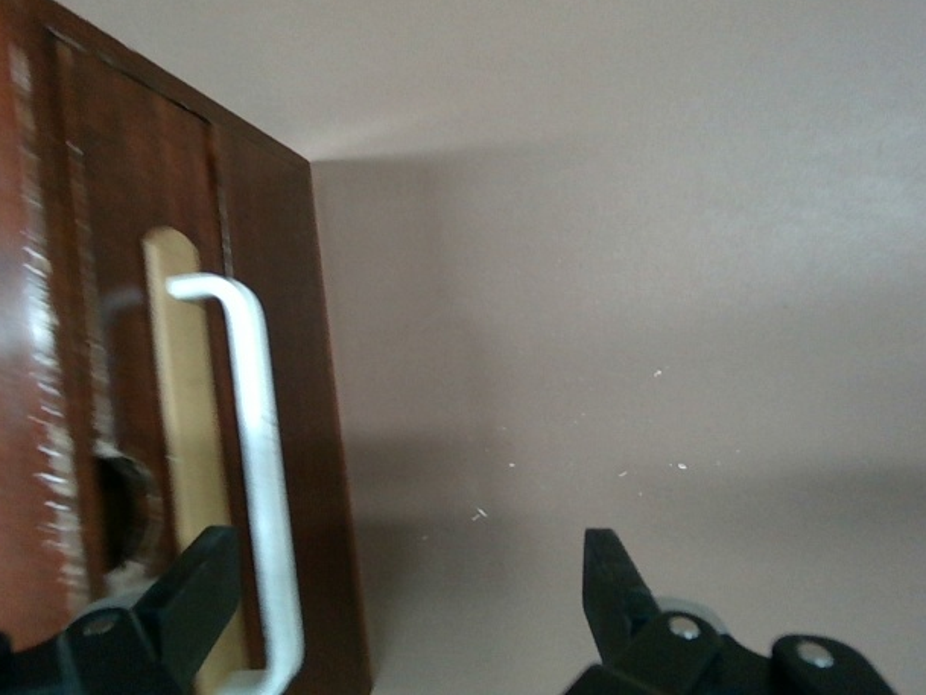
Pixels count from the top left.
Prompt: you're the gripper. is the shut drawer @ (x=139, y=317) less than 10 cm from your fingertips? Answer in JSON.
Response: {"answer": false}

